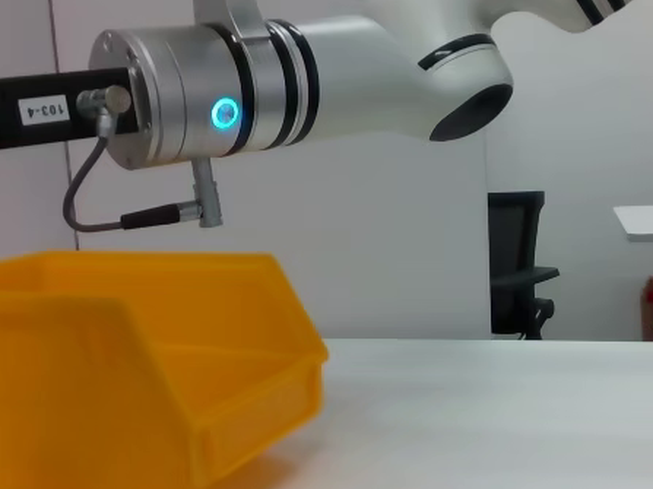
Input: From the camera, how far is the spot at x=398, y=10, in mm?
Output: 474 millimetres or so.
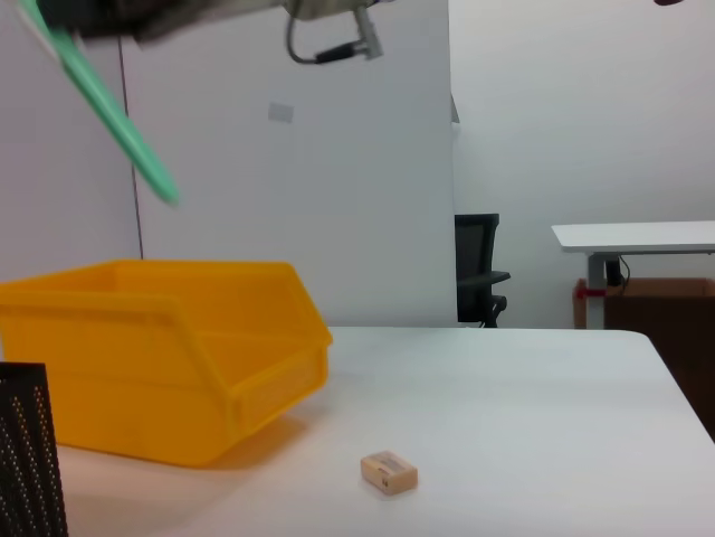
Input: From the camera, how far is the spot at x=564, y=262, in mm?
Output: 2806 millimetres or so.
